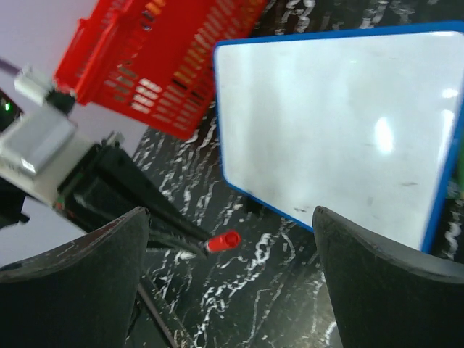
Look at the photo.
Distance from the end of the fingers to the red cap, please. Answer: 72 millimetres
Quick sanity check: is the whiteboard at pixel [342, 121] closer than 400 millimetres to the end effector tips? Answer: Yes
